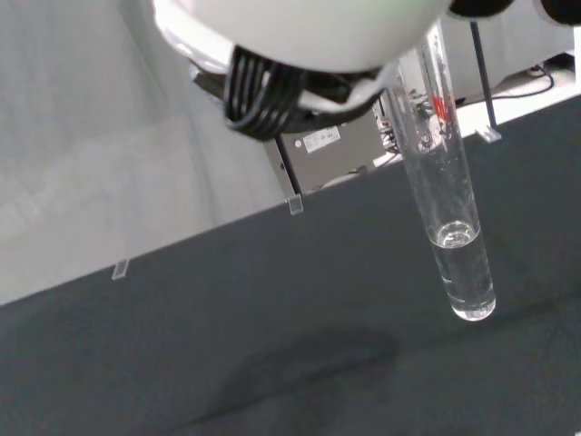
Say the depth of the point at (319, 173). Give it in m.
2.13 m.
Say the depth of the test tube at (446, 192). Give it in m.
0.34 m.
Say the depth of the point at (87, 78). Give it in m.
1.37 m.
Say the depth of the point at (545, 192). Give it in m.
0.60 m.
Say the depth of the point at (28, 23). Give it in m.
1.27 m.
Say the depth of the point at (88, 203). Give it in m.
1.47 m.
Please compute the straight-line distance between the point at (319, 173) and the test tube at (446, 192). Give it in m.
1.79 m.
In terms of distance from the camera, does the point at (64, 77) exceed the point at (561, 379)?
Yes.
